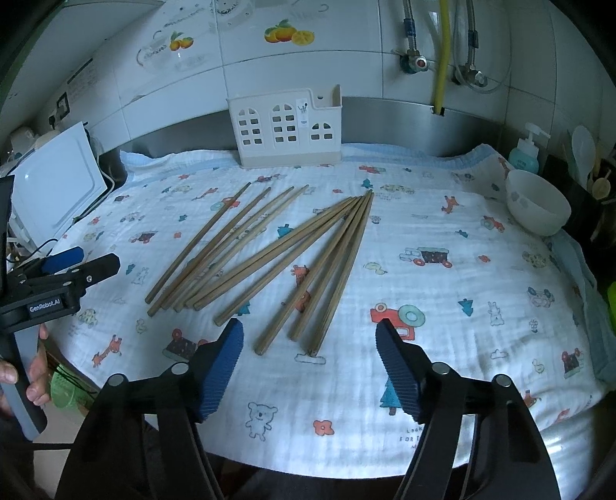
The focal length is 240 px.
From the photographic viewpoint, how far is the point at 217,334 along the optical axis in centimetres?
18.0

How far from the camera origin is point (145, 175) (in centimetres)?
48.4

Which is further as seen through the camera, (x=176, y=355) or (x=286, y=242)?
(x=286, y=242)

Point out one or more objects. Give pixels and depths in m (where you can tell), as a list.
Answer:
- soap bottle (526, 154)
- white bowl (537, 208)
- cream house-shaped utensil holder (287, 129): 0.351 m

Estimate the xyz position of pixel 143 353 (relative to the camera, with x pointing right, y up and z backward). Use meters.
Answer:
(-0.148, -0.084, -0.165)

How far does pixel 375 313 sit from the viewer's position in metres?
0.183

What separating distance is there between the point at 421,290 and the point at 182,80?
61.2 cm

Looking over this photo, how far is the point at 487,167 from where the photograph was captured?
12.70 inches

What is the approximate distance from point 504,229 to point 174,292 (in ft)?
1.370

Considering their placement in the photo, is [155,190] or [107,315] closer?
[107,315]

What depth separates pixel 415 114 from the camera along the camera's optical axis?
1.254 ft

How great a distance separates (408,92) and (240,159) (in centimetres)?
37.3

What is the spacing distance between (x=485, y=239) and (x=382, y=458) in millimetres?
262

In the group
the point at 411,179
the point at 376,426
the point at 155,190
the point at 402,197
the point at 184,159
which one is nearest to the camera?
the point at 376,426

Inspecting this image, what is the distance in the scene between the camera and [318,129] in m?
0.352

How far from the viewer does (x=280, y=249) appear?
241 millimetres

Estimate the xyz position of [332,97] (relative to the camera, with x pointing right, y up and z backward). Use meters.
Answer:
(0.046, 0.294, -0.349)

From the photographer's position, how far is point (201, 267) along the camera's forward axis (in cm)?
23.5
